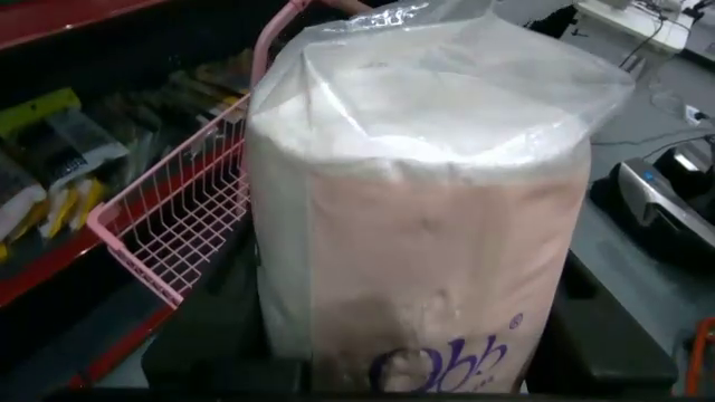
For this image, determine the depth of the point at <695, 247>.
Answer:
roughly 1.421 m
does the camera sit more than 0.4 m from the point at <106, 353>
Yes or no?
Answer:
yes
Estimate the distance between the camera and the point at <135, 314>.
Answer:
roughly 1.066 m
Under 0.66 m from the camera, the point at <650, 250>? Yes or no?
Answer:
no
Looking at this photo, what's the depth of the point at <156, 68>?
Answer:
roughly 0.971 m
